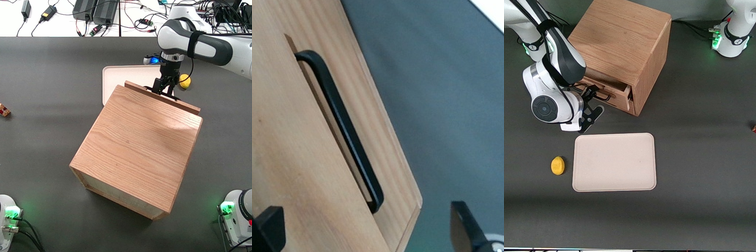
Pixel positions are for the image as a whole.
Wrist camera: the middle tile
point (335, 225) or the similar black handle located at (344, 130) nearer to camera
point (335, 225)
Estimate the camera's range to the bottom drawer located at (357, 102). Use cm.
32.3
80 cm — is point (383, 74) closer than that to the camera?
yep
Along the viewing direction, how far away is point (484, 130), in cm?
33.4
